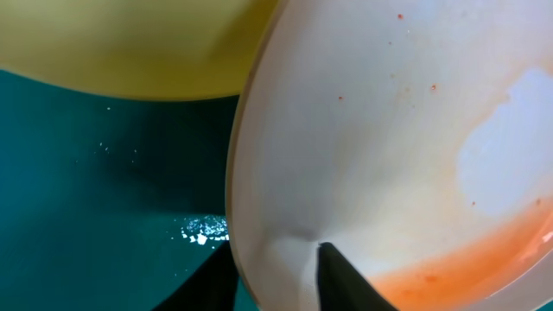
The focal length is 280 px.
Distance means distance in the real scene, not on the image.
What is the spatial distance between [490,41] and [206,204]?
0.11 meters

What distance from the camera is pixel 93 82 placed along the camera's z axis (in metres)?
0.09

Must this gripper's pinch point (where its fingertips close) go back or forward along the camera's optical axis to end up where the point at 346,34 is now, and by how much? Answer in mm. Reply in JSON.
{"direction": "back", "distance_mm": 19}

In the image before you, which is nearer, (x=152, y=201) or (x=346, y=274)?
(x=346, y=274)

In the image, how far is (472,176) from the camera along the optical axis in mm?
114

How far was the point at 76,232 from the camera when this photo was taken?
0.10 meters

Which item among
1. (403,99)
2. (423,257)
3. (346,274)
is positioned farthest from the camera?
(423,257)

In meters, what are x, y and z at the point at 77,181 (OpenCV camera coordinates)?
(-0.071, 0.009, 0.099)

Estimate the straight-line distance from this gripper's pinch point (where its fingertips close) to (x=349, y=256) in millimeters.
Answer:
33

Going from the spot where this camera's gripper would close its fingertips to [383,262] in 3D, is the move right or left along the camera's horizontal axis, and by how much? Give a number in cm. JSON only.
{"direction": "right", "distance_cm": 4.5}

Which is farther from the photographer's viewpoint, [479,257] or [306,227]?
[479,257]

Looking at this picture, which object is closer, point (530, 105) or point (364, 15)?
point (364, 15)

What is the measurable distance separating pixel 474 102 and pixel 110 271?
0.499ft

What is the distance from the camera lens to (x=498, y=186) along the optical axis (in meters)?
0.12

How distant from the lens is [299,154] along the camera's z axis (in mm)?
86

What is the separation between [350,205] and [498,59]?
0.07m

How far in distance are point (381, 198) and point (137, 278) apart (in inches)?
4.02

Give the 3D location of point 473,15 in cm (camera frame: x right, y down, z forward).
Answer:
(5.9, -4.3, 8.4)

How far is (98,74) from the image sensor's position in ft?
0.29

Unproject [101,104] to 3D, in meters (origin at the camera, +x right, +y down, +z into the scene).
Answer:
(-0.059, -0.017, 0.093)

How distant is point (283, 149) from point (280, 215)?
0.074 ft

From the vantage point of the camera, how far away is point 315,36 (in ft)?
0.24

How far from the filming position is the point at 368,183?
100mm

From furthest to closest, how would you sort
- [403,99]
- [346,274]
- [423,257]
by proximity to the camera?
[423,257] → [403,99] → [346,274]

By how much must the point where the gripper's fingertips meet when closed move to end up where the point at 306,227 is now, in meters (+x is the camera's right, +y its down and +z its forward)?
(0.011, -0.009, 0.003)

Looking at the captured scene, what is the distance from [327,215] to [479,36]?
0.08m

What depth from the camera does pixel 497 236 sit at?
5.18 inches
